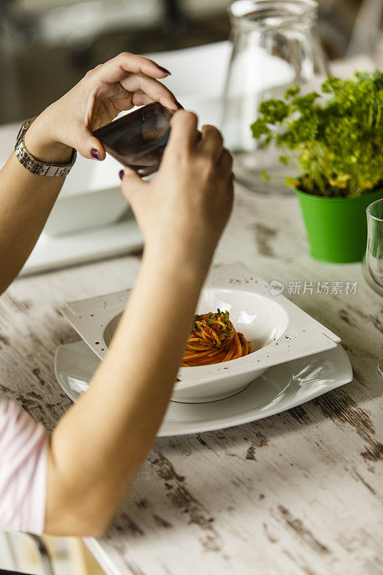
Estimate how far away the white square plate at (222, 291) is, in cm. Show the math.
Edge pixels: (62, 308), (340, 339)
True size ≈ 32.3 cm
Size in pixels = √((340 - 62)² + (339 - 308)²) = 280 px
Focal length ≈ 1440 px
Distance = focal length × true size / size in pixels = 1440 × 32.3 / 280 = 166.1 cm
